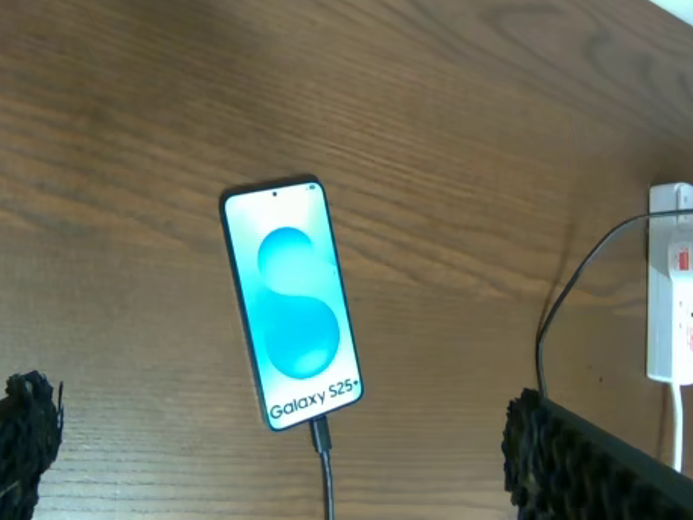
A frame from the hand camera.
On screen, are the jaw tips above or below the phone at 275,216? below
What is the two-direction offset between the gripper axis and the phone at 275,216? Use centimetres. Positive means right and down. (-0.4, 5.1)
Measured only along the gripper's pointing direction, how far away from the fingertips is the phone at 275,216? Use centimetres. 22.8
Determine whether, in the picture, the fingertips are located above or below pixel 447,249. below
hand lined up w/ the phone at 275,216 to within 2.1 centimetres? no
